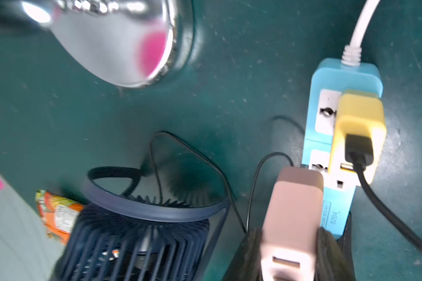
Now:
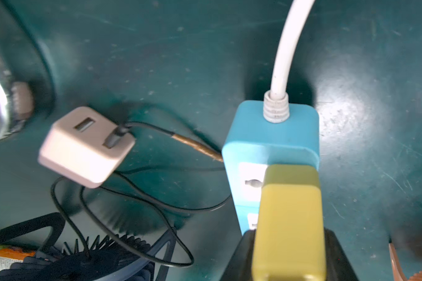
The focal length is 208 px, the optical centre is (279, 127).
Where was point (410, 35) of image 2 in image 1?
out of view
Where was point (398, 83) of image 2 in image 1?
out of view
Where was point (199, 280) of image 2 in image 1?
hidden
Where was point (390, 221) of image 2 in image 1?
out of view
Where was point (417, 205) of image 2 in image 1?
out of view
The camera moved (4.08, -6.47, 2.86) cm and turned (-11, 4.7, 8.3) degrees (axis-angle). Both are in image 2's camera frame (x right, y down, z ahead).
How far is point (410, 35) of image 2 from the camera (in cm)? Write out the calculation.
In image 1: out of view, so can't triangulate
Depth ≈ 10.8 cm
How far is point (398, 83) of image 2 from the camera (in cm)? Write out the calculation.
In image 1: out of view, so can't triangulate
Depth ≈ 12.2 cm
